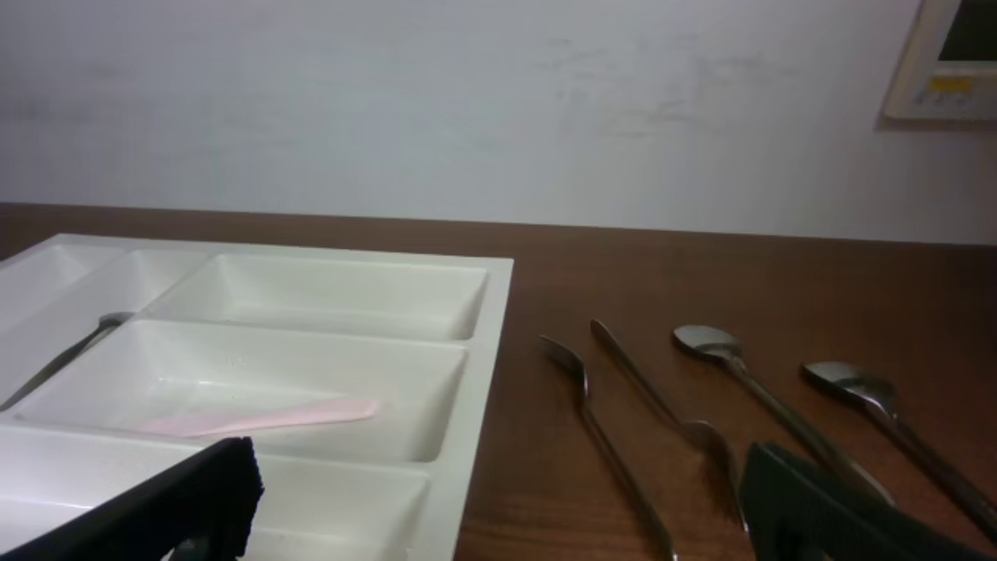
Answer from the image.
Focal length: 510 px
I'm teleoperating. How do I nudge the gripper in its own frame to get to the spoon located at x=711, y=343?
Right: 171 mm / down: 143 mm / forward: 274 mm
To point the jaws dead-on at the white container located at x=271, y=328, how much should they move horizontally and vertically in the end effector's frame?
Left: 155 mm / down: 104 mm
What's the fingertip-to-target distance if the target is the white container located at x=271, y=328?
295 mm
